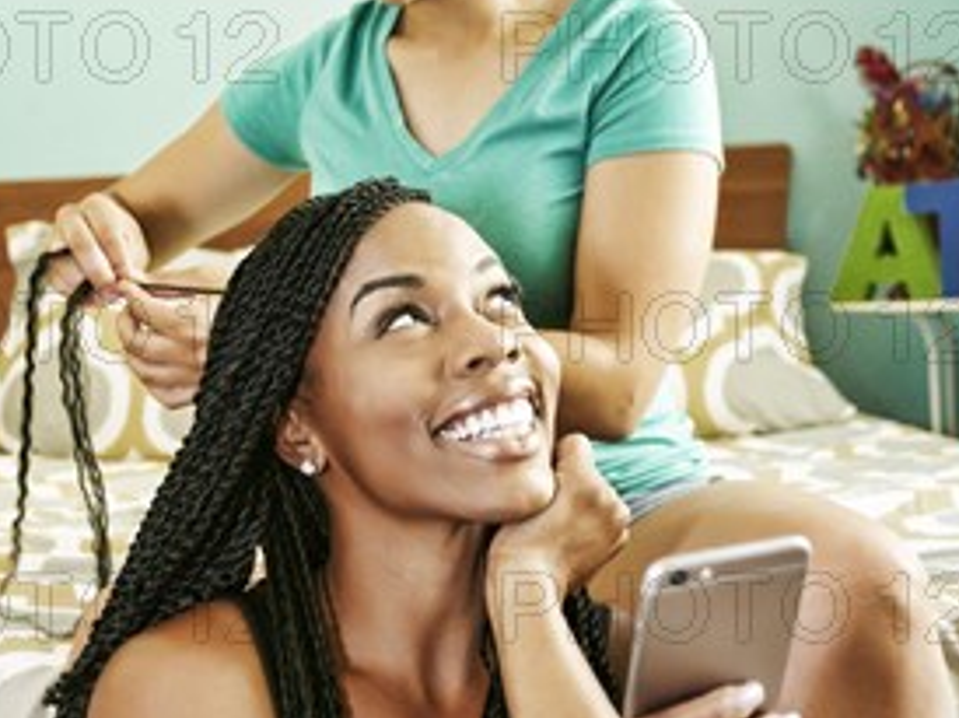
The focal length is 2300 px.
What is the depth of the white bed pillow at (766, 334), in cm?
358.2
